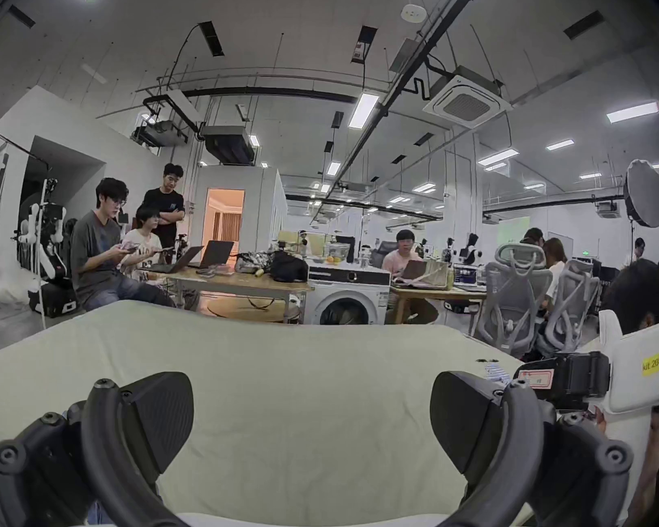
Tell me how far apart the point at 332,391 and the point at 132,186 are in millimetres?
5787

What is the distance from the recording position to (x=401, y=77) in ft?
8.678

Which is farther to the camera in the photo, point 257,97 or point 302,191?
point 302,191

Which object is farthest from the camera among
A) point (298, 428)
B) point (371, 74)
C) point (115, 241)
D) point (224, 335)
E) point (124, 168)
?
point (371, 74)

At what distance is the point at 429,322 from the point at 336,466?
2.212 metres

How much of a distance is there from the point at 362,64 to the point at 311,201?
16.909ft

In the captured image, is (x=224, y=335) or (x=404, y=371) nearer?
(x=404, y=371)

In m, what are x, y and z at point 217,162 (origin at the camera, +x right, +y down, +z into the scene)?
(-3.185, -2.928, 5.726)

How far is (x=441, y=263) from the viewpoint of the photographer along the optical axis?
1.658m

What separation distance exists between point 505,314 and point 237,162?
257.13 inches

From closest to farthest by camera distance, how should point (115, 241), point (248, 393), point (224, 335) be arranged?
point (248, 393), point (224, 335), point (115, 241)

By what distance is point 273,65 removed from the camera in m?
3.931

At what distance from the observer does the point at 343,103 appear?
5.614 meters

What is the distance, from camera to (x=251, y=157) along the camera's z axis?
225.16 inches

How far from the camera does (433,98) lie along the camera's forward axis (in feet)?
8.552

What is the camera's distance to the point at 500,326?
4.229 feet

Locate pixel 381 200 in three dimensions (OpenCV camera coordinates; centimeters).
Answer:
(212.5, -254.0, 897.9)

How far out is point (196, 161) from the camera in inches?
208.39

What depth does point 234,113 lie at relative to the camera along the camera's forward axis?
590.9 centimetres

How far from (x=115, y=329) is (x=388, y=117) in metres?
7.720

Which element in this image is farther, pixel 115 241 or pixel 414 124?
pixel 414 124

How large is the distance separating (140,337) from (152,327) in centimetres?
12.8

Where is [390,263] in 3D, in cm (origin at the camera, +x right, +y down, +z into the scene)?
(67.1, -0.4, 247.0)
